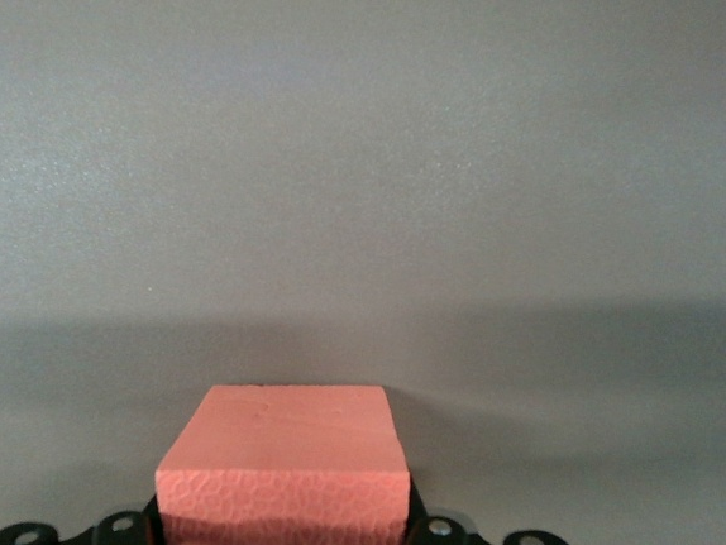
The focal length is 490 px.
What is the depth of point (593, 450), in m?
0.173
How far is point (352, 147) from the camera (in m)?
0.161
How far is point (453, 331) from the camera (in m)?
0.168
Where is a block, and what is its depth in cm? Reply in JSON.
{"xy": [283, 481], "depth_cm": 11.7}
